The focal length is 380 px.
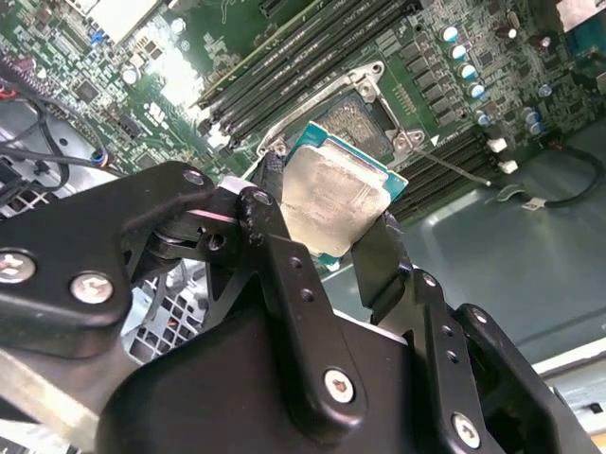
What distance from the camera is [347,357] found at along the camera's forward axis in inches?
2.70

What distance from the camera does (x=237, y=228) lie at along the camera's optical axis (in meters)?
0.108

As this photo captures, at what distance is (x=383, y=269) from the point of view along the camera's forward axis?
0.435 ft

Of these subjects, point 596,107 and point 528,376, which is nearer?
point 528,376

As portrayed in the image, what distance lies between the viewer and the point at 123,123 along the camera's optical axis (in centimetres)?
25.8

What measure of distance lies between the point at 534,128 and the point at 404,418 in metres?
0.246

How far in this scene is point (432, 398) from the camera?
7.1 centimetres

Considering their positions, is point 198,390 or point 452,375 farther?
point 452,375

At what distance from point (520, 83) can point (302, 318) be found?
246 mm

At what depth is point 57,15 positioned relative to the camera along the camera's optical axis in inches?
8.74

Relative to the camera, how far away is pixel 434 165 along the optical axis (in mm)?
271

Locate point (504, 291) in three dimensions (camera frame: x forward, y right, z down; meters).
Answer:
(0.212, 0.116, 0.038)

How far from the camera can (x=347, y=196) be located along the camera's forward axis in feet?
0.470

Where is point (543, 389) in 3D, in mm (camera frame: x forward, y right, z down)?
(92, 60, 41)

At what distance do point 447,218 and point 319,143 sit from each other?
0.187m

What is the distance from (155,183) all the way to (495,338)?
3.95 inches

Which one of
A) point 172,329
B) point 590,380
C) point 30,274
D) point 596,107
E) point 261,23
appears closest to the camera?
point 30,274

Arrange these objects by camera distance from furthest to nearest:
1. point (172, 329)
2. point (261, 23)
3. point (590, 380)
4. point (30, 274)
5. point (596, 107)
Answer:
point (172, 329) > point (596, 107) > point (261, 23) > point (590, 380) > point (30, 274)

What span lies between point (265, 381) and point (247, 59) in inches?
8.42

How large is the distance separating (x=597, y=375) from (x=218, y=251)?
0.576 ft

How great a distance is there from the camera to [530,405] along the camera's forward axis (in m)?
0.087

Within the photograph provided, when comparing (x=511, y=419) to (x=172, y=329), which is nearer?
(x=511, y=419)

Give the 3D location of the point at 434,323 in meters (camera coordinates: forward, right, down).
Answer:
(0.094, 0.033, 0.025)
